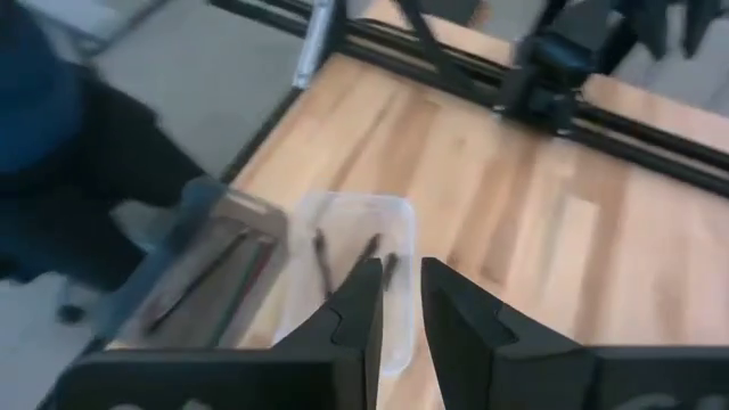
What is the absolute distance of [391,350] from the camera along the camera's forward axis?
0.438m

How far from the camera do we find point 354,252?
49.3 cm

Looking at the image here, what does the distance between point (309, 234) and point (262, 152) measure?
0.506ft

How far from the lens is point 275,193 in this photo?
0.526 m

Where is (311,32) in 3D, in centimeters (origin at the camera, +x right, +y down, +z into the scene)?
(-8.7, -28.3, 59.6)

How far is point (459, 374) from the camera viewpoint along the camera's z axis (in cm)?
7.4

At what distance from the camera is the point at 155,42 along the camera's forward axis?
1489 millimetres

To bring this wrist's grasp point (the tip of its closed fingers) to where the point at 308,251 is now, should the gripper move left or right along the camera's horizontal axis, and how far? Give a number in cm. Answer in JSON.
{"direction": "left", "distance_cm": 8.6}

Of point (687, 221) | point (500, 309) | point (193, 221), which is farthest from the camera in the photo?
point (687, 221)

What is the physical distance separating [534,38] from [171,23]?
1.564 metres

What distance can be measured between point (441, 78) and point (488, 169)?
0.598 feet

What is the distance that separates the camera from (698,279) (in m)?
0.507

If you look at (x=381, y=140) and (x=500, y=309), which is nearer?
(x=500, y=309)

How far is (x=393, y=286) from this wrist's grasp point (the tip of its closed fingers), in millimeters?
376

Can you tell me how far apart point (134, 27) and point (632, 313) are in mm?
1892

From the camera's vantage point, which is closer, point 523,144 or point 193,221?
point 193,221

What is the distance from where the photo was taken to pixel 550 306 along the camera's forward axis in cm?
47.6

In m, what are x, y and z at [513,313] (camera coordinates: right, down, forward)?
(0.028, 0.020, 0.070)

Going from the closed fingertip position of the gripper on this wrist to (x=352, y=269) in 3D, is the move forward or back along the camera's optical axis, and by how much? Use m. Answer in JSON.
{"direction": "forward", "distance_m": 0.372}

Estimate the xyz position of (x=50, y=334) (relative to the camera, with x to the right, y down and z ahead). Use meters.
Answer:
(-0.892, 0.359, 1.040)

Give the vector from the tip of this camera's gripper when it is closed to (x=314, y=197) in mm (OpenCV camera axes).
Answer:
(-82, -33, 417)

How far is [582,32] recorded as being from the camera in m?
0.492

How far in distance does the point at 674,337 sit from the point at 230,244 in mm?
584

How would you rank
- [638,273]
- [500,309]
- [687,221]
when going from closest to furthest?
[500,309] → [638,273] → [687,221]

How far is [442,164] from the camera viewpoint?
56.7 cm

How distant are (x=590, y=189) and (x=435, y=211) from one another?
0.821ft

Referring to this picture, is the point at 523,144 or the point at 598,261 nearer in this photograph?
the point at 598,261
